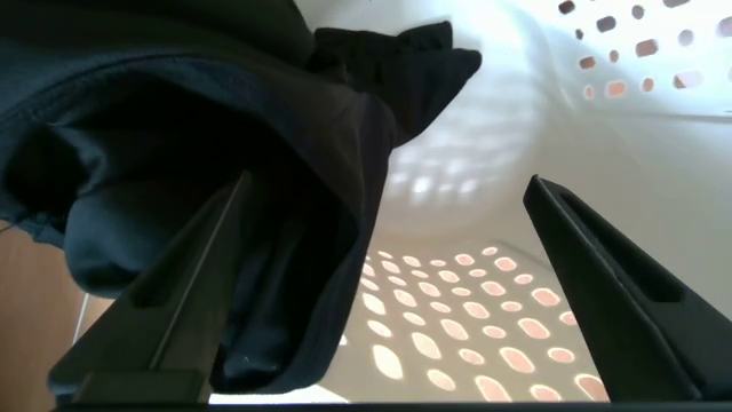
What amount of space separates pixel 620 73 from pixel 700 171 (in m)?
0.137

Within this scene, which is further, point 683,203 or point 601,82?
point 601,82

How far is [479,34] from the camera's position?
1.451 feet

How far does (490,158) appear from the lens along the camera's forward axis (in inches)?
18.36

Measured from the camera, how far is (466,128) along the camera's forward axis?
460mm

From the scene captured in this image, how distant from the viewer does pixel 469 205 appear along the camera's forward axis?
46.3 centimetres

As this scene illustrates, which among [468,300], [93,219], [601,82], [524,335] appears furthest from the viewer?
[601,82]

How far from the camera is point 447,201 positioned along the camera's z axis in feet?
1.525

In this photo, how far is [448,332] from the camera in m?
0.261

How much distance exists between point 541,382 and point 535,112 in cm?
34.2

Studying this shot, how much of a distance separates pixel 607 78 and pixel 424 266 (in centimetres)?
27.8

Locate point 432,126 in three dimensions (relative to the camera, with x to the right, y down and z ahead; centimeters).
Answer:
(8.4, -9.8, 45.5)

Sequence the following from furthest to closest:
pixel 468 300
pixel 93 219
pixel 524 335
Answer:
pixel 468 300 > pixel 524 335 > pixel 93 219

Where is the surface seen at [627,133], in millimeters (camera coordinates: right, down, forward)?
(259, -72, 364)

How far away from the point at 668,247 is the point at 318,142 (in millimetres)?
290

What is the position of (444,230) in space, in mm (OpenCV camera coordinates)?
(99, 29, 459)

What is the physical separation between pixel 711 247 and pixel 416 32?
0.333 metres

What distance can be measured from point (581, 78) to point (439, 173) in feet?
0.626

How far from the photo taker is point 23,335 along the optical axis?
0.477 m

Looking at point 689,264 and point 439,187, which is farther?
point 439,187

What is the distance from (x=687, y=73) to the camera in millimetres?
316

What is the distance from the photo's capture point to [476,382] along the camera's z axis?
0.702 feet

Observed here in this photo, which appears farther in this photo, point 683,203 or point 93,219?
point 683,203
